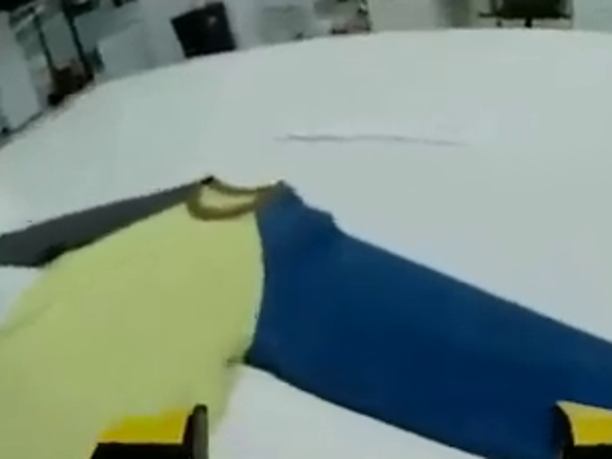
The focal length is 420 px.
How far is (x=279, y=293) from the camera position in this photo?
340mm

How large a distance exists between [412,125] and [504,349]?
0.361m

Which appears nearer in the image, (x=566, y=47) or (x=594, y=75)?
(x=594, y=75)

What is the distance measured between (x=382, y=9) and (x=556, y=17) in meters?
1.414

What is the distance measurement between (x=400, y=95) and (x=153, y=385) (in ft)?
1.761

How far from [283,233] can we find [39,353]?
28.9 centimetres

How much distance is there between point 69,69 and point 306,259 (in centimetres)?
662.3

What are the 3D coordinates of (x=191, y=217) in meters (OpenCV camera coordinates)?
(-0.133, -0.013, 0.482)

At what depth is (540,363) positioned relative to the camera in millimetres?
220

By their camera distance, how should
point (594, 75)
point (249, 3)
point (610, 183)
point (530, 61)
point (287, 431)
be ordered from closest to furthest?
point (287, 431) → point (610, 183) → point (594, 75) → point (530, 61) → point (249, 3)

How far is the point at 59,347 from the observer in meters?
0.361

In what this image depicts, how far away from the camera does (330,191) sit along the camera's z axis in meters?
0.449

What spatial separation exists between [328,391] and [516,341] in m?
0.125

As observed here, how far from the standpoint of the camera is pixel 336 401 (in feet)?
0.815

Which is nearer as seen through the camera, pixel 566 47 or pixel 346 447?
pixel 346 447

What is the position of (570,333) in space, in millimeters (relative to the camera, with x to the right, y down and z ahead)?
(166, 69, 228)

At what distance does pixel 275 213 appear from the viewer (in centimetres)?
43.3

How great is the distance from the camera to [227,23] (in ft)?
9.018

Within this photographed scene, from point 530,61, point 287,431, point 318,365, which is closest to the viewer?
point 287,431

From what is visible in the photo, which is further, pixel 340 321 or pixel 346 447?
pixel 340 321

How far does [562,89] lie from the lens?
1.701ft

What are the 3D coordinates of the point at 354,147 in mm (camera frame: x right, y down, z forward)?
(58, -102, 520)

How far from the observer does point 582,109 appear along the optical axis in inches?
17.97
